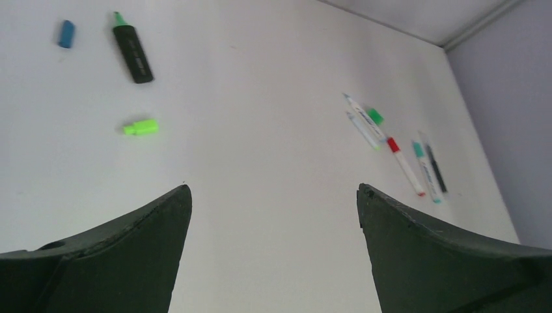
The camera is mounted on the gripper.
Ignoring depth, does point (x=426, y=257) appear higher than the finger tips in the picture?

No.

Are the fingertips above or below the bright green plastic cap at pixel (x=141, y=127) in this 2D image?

Below.

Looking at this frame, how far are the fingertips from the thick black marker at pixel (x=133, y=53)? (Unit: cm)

Around 29 centimetres.

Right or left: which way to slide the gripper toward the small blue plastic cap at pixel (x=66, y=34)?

Left.

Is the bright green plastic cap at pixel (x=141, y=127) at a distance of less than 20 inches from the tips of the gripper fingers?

Yes.

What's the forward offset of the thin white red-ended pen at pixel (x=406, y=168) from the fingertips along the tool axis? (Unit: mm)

Around 235 millimetres.

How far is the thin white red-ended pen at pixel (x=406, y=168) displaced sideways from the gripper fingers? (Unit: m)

Right by 0.24 metres.

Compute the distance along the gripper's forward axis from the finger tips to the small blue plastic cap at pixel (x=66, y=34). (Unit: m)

Around 0.23 metres.

